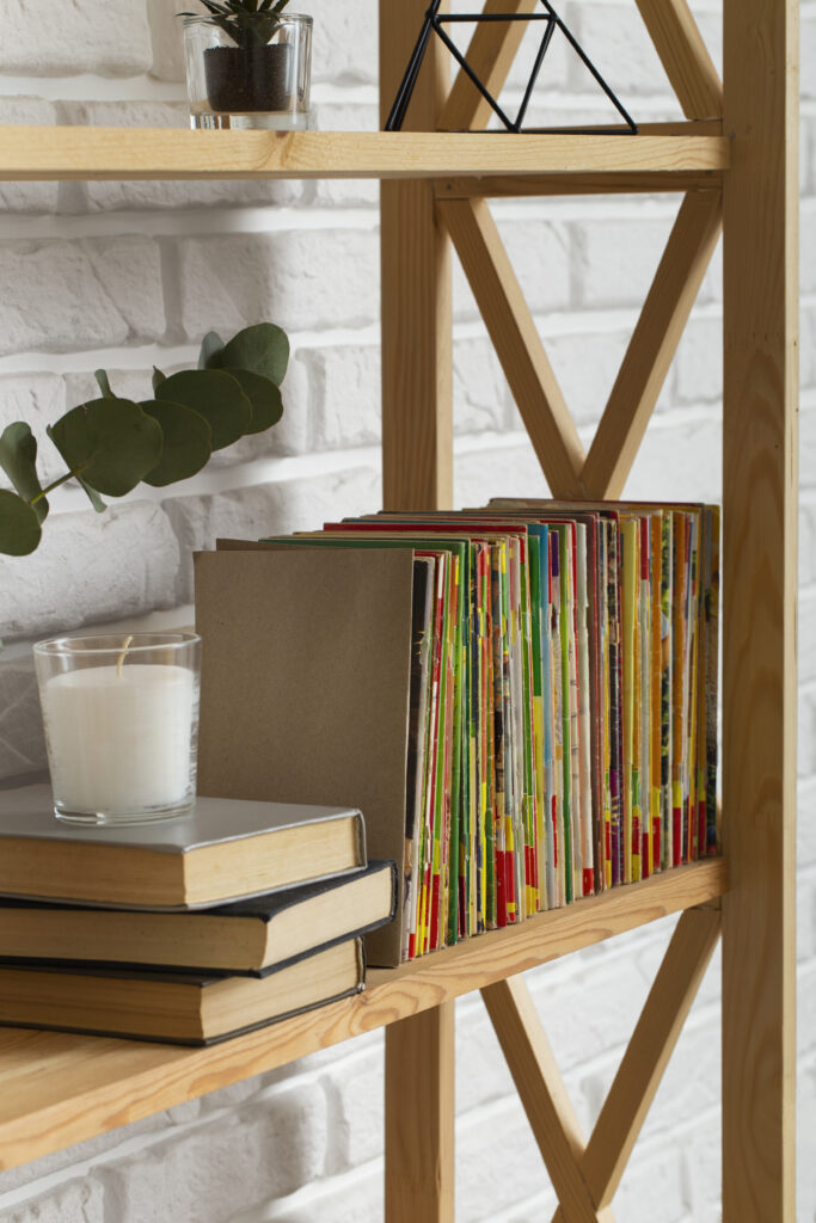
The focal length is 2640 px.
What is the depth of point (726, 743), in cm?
161.4
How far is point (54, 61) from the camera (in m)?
1.516
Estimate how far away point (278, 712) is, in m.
1.408
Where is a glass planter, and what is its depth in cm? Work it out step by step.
Position in the image: (250, 77)
Edge pixels: (188, 74), (310, 78)
Apparent span = sqrt((310 - 188)^2 + (78 - 74)^2) = 122 px
Real span ≈ 6.2 cm
Depth = focal length * real span / apparent span = 2640 * 6.2 / 122 = 134.2 cm
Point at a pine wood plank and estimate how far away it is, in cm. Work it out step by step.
Position in the image: (652, 344)
Edge pixels: (596, 498), (711, 192)
Apparent span = sqrt((711 - 596)^2 + (498 - 192)^2) = 327 px
Real span ≈ 20.2 cm
Depth = focal length * real span / apparent span = 2640 * 20.2 / 327 = 163.1 cm
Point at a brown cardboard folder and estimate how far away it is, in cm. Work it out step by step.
Position in the image: (310, 684)
Edge pixels: (272, 546), (384, 964)
Apparent span = sqrt((384 - 272)^2 + (964 - 546)^2) = 433 px
Real span ≈ 22.9 cm
Depth = focal length * real span / apparent span = 2640 * 22.9 / 433 = 139.6 cm
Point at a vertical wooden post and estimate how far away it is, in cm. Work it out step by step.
Position in the image: (413, 489)
Edge pixels: (413, 0), (422, 1216)
Apparent span = sqrt((422 - 413)^2 + (1216 - 0)^2) = 1216 px
Real span ≈ 77.7 cm
Depth = focal length * real span / apparent span = 2640 * 77.7 / 1216 = 168.7 cm
